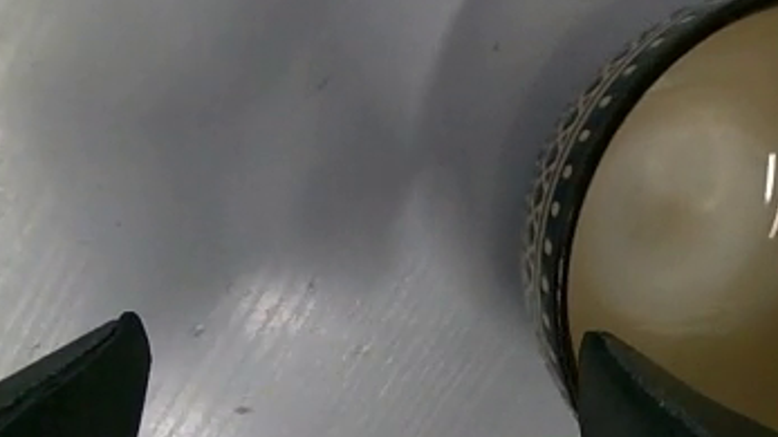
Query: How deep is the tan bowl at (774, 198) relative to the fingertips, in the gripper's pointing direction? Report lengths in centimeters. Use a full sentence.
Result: Projected onto the approach axis, the distance from the fingertips to the tan bowl comes to 7.4cm.
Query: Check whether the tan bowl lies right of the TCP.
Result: yep
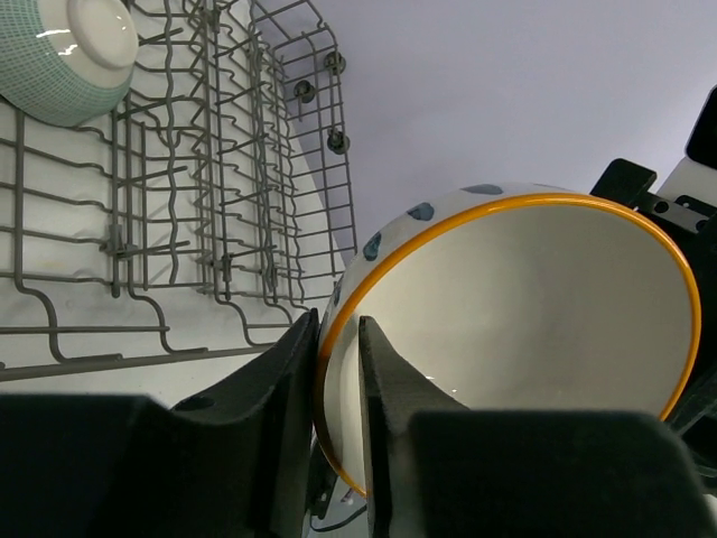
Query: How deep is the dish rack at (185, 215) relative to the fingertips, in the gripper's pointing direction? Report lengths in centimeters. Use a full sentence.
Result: Projected onto the approach axis, the distance from the fingertips to the dish rack comes to 23.0cm.
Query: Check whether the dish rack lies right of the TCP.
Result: nope
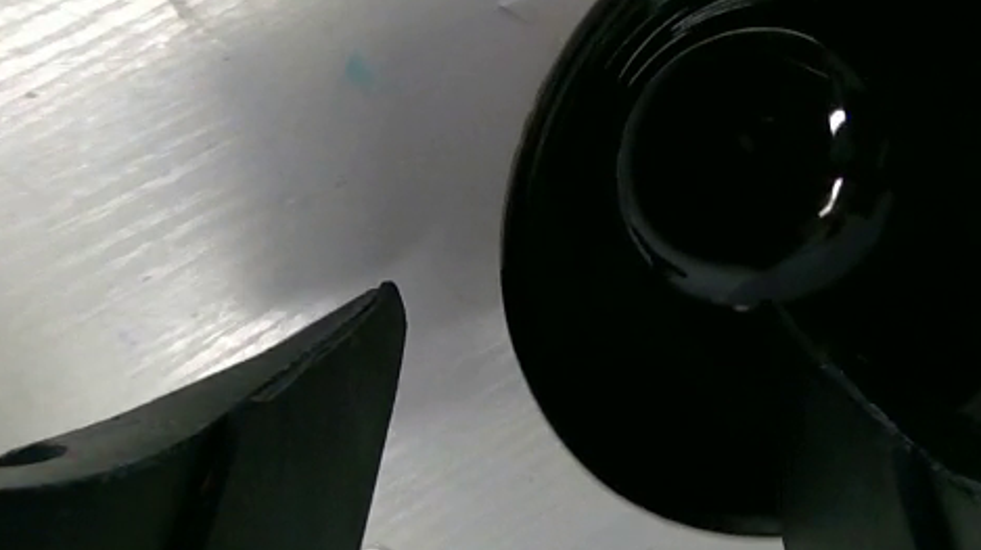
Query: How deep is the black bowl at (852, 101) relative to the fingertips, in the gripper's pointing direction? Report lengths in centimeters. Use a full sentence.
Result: Projected onto the approach axis, the distance from the fingertips to the black bowl comes to 4.5cm.
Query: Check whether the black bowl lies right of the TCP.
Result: yep
